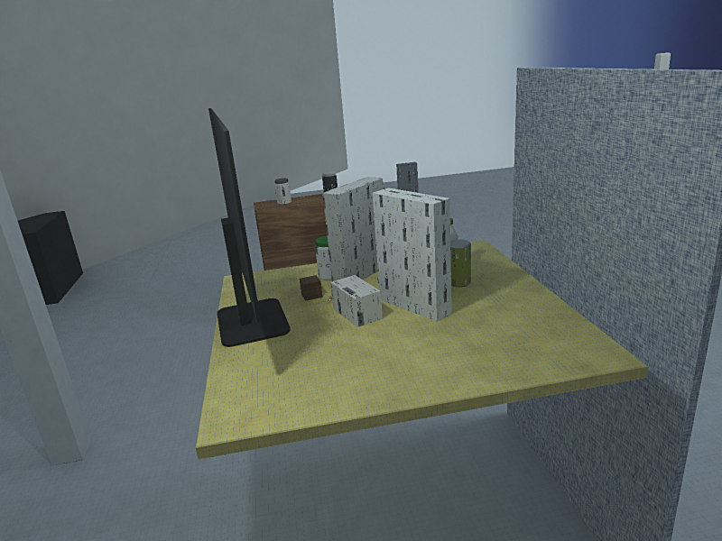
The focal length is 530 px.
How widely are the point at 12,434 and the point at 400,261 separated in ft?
6.478

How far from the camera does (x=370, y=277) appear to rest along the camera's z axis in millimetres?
1607

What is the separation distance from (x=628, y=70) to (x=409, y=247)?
615 millimetres

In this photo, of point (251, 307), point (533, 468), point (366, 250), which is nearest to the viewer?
point (251, 307)

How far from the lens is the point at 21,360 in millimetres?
1887

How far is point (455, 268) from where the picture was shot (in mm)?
1467

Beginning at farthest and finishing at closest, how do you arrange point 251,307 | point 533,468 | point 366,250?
point 533,468 > point 366,250 > point 251,307

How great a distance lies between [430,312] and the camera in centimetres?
131.8

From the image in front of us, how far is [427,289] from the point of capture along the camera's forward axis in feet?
4.273

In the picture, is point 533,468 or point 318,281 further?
point 533,468

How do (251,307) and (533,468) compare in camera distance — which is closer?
(251,307)

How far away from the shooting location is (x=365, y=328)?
130.9 cm

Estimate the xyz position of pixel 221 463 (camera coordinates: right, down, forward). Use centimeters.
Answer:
(-52.5, 72.5, 200.1)

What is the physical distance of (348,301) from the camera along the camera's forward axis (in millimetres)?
1323

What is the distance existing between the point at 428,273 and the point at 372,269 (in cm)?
36.1

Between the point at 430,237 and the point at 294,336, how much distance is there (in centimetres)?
40.8

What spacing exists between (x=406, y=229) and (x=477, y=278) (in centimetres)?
35.7

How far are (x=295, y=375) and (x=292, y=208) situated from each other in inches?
65.57

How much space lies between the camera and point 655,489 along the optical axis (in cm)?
126.3

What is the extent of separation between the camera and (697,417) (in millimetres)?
2026

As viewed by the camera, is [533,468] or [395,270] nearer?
[395,270]

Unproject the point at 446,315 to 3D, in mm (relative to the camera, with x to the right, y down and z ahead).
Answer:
(214, 112, 1332)

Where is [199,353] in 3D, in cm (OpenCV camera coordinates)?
(-84.2, 43.6, 277.9)
